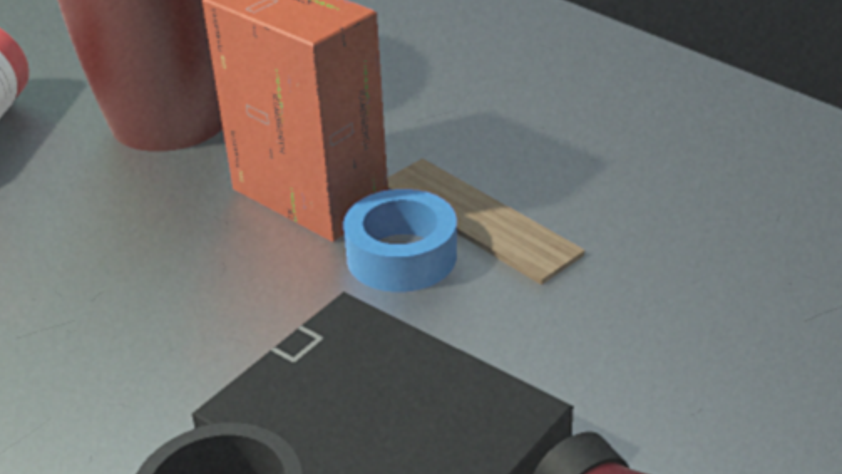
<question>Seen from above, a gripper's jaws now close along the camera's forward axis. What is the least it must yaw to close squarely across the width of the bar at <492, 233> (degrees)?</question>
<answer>about 47°</answer>
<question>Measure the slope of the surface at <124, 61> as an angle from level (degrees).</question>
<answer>about 84°</answer>
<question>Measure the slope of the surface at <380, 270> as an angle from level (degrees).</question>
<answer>about 90°</answer>
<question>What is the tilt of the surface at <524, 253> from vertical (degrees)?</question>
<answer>about 90°</answer>
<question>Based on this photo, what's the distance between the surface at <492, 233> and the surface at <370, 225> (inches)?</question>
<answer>about 2 inches</answer>
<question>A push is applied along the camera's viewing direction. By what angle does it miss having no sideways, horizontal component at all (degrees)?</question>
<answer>about 52°</answer>
